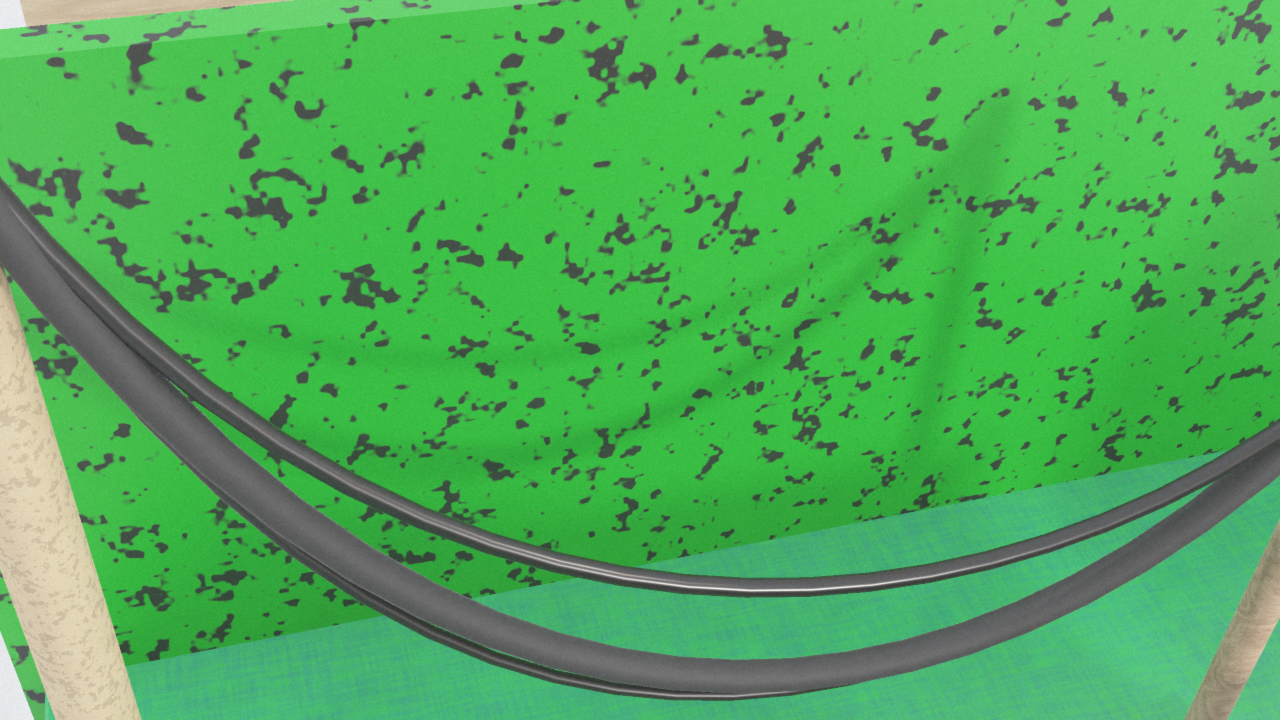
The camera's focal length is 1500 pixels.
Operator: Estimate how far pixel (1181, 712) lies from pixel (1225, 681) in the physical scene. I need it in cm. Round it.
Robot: 13 cm
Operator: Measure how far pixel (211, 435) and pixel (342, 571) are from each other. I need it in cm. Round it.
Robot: 7 cm
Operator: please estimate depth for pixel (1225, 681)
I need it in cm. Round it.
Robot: 59 cm
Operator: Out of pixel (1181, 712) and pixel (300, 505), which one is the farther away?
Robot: Pixel (1181, 712)
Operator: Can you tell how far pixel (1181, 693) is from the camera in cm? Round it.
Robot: 72 cm
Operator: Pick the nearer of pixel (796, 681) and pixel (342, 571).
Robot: Pixel (342, 571)
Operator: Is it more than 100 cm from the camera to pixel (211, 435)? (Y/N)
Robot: N
